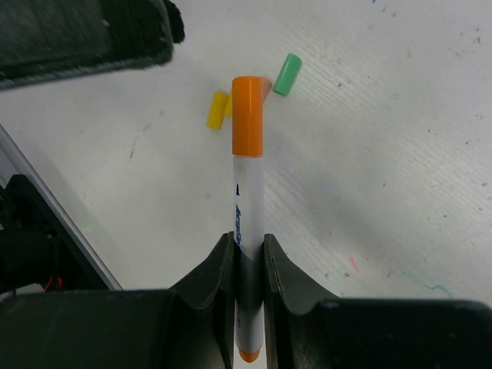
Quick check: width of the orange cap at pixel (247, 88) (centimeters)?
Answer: 1.1 centimeters
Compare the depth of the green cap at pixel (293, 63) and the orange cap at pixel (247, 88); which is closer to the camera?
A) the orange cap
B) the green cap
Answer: A)
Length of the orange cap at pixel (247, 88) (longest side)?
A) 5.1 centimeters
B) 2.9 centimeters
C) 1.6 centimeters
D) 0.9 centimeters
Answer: B)
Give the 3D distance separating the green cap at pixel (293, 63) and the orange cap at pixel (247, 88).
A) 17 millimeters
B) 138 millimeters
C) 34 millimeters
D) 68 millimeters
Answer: B)
